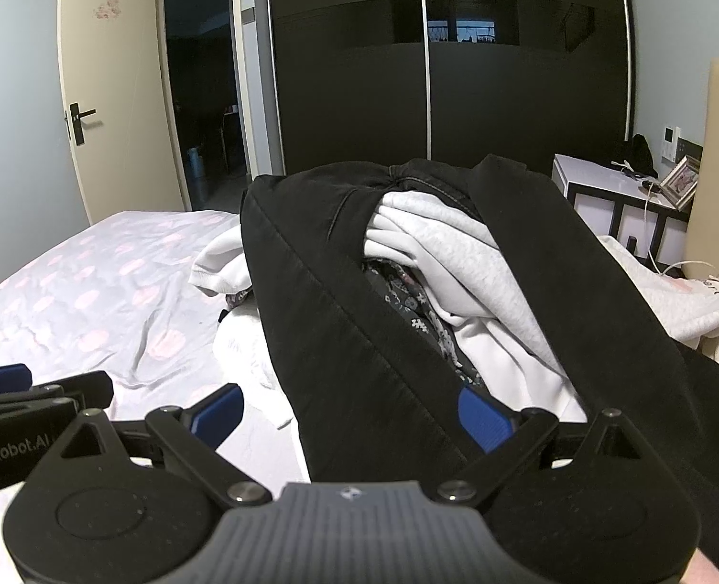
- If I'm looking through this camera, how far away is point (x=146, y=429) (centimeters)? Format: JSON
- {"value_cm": 7.6}
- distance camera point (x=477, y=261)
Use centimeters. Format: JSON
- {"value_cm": 26.1}
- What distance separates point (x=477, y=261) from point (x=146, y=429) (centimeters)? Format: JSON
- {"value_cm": 24.3}
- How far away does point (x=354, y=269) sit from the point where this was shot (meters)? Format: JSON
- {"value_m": 0.283}
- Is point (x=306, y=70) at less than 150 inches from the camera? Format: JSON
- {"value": true}
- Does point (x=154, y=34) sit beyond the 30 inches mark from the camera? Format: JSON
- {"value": true}
